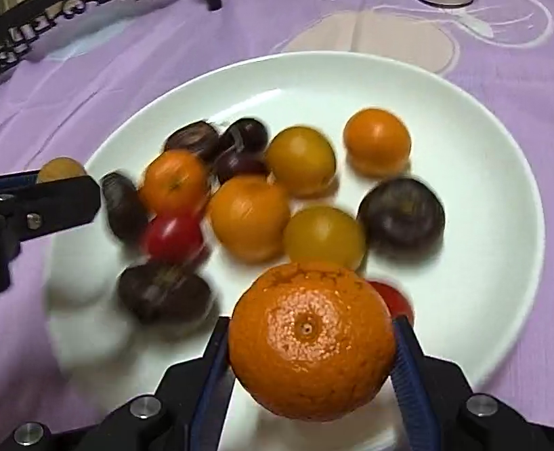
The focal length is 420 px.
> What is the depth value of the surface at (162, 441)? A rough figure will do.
Approximately 7 cm.
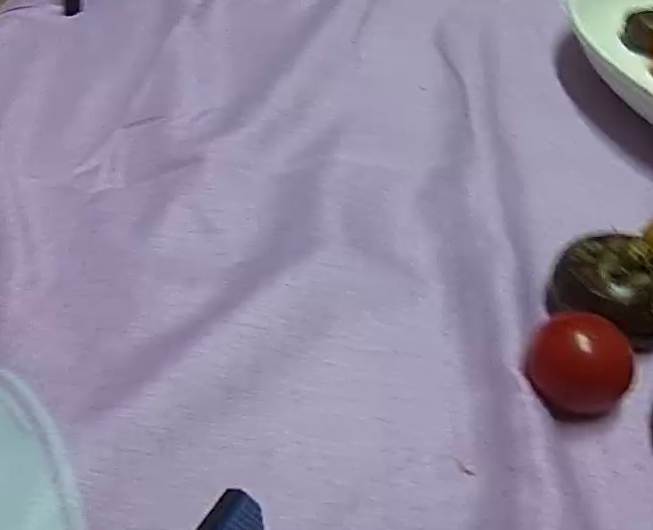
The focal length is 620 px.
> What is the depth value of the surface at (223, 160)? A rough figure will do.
Approximately 26 cm.
